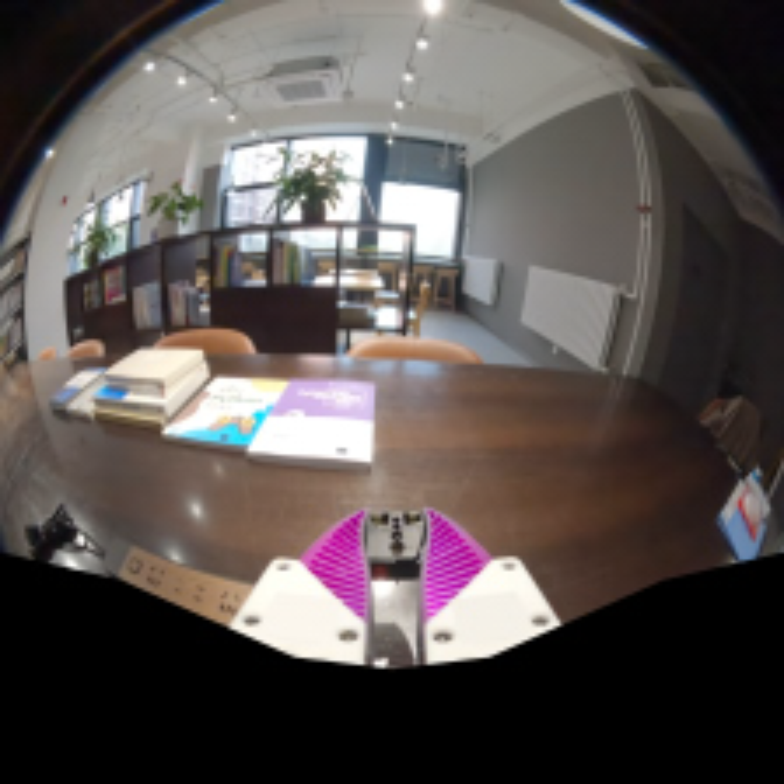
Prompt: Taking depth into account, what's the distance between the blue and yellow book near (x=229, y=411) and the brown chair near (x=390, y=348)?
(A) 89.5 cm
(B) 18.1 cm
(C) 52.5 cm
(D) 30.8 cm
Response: (C)

